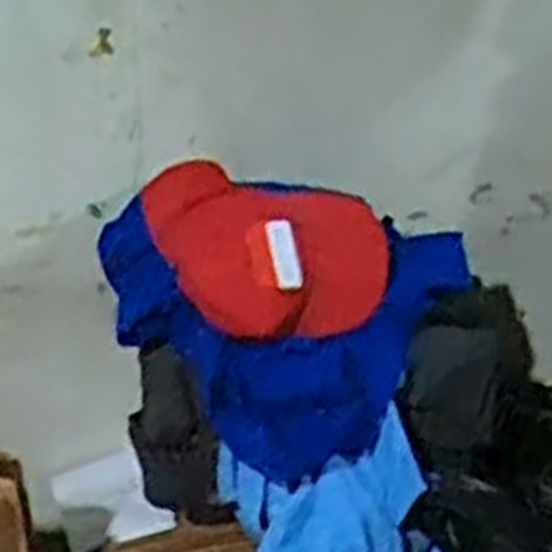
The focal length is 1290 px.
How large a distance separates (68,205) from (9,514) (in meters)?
0.384

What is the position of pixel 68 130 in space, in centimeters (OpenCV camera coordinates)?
(-22.4, -15.5, 141.4)

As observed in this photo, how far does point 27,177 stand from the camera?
4.684ft

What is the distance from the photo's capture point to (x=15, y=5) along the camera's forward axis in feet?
4.479

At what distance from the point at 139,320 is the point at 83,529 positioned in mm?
295

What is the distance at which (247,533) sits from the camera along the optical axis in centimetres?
131.6

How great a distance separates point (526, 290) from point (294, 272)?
0.387m

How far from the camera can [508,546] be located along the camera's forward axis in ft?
4.241

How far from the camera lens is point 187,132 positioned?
4.638ft

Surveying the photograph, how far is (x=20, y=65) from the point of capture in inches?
54.63

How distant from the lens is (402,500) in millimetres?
1282

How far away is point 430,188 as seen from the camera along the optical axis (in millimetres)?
1529

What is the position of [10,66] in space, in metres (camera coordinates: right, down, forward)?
(-0.279, -0.219, 1.386)

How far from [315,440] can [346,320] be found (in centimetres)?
13.7

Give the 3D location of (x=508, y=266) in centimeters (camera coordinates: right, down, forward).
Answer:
(27.7, -1.1, 155.9)

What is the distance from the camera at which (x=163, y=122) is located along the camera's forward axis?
1.407m

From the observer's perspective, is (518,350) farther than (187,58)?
Yes

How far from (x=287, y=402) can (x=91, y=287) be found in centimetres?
30.3

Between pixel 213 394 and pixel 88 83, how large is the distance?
0.361 meters

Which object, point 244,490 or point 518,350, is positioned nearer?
point 244,490
